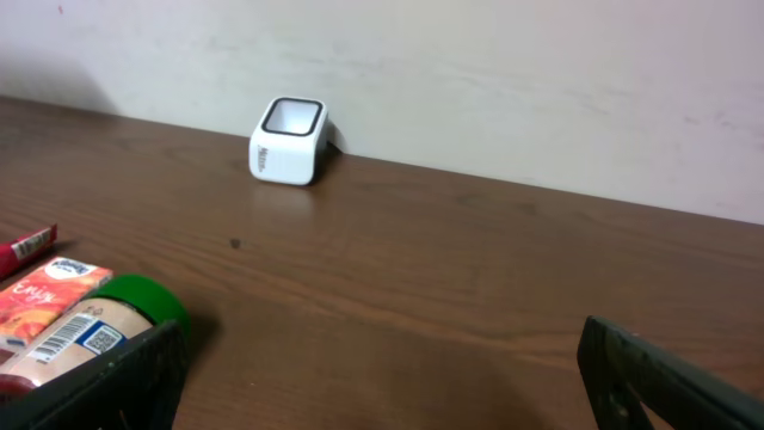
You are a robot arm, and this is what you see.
How would the fingertips need to move, in centimetres along the camera axes x right, y forward, z up, to reach the barcode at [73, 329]? Give x, y, z. Answer: -16.7, 11.6, -2.9
where's the red packet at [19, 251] relative to the fingertips? xyz in centimetres, axes x right, y forward, z up Answer: -30.9, 23.6, 0.2
